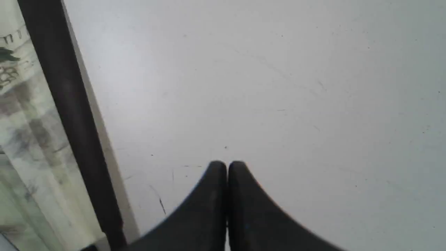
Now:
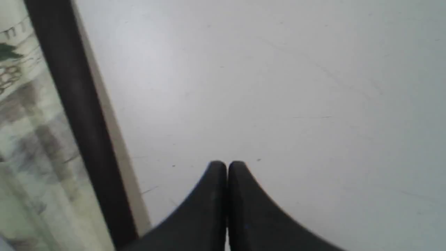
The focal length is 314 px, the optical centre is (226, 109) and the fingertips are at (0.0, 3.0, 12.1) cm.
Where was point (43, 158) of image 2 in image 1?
[35, 147]
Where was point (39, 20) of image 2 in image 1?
[34, 28]
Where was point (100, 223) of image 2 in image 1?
[86, 204]
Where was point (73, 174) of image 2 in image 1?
[62, 161]
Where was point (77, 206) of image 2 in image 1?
[65, 189]
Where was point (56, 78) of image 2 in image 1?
[48, 79]
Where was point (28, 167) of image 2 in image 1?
[22, 154]
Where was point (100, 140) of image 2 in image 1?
[88, 132]
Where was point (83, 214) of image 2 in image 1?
[71, 196]
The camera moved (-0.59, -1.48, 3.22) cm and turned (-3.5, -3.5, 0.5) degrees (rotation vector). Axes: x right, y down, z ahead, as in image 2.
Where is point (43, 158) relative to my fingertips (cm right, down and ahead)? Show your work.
In image 1: (35, 147)
Lens distortion: small
Corrected for the turn = (35, 147) rotated by (3.5, 3.5, -0.5) degrees = (62, 128)
Shift in y = 128 − 158 = -30 px
Pixels from centre = 128 − 109 = 19 px
Depth = (focal length × move down − pixels from centre × move ahead) / shift = (314 × (-1.48) − 19 × 3.22) / (-30) = (-464.72 − 61.18) / (-30) = -525.9 / (-30) = 17.5 cm
Right of the camera = (x − centre x) × depth / focal length = (43 − 226) × 17.5 / 314 = -10.2 cm
Down from the camera = (y − centre y) × depth / focal length = (158 − 109) × 17.5 / 314 = 2.7 cm
From the fingertips = (right, down, depth) − fingertips = (-10.2, 2.7, 17.5) − (0.0, 3.0, 12.1) = (-10.2, -0.3, 5.4) cm
Is that point where the fingertips would close? no
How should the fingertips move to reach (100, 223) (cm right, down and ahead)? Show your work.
In image 1: (86, 204)
Lens distortion: small
Corrected for the turn = (86, 204) rotated by (3.5, 3.5, -0.5) degrees = (111, 182)
Shift in y = 182 − 223 = -41 px
Pixels from centre = 182 − 109 = 73 px
Depth = (focal length × move down − pixels from centre × move ahead) / shift = (314 × (-1.48) − 73 × 3.22) / (-41) = (-464.72 − 235.06) / (-41) = -699.78 / (-41) = 17.1 cm
Right of the camera = (x − centre x) × depth / focal length = (100 − 226) × 17.1 / 314 = -6.9 cm
Down from the camera = (y − centre y) × depth / focal length = (223 − 109) × 17.1 / 314 = 6.2 cm
From the fingertips = (right, down, depth) − fingertips = (-6.9, 6.2, 17.1) − (0.0, 3.0, 12.1) = (-6.9, 3.2, 5.0) cm
Is that point where the fingertips would close? no
